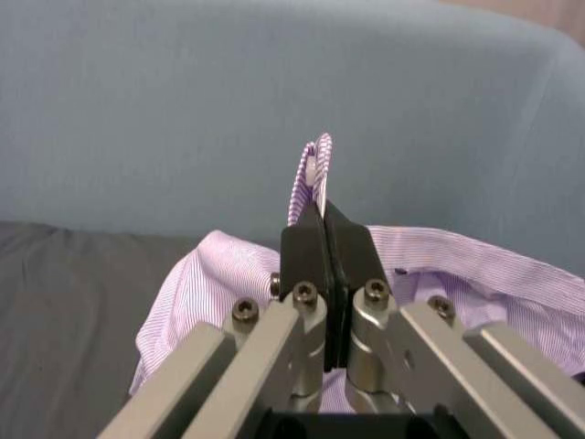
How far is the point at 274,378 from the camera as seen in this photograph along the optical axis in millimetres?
69

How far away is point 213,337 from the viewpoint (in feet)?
0.245

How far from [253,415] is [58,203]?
68.8 centimetres

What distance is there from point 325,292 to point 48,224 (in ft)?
2.297

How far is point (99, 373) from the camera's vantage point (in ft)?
1.161

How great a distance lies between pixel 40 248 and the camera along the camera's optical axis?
1.687ft

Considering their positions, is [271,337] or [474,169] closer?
[271,337]

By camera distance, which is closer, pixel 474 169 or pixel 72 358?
pixel 72 358

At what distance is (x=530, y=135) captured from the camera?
607 mm

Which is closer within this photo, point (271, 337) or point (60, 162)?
point (271, 337)

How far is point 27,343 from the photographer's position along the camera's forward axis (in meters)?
0.374

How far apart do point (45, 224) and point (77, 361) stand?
0.344m

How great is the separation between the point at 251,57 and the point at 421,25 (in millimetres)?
306

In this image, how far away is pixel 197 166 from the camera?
1.909 feet

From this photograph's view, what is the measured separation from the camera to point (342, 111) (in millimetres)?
569

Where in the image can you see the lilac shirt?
(456, 265)

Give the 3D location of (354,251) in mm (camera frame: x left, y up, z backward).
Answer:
(-25, -9, -116)

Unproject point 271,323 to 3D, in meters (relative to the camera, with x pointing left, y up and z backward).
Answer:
(0.005, -0.020, -0.078)
